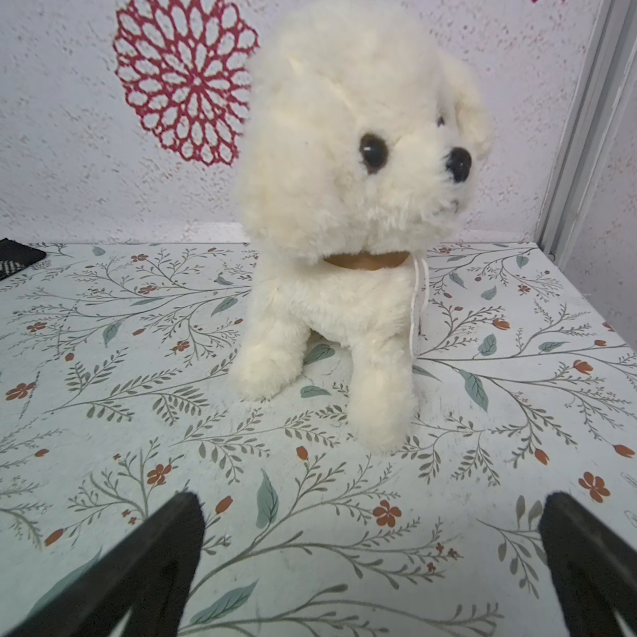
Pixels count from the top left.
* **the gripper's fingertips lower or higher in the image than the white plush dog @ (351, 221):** Lower
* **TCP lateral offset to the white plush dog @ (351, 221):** 1 cm left
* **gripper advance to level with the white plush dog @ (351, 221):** 10 cm
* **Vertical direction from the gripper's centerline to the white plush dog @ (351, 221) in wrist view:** Up
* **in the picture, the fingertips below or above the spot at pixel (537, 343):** Below
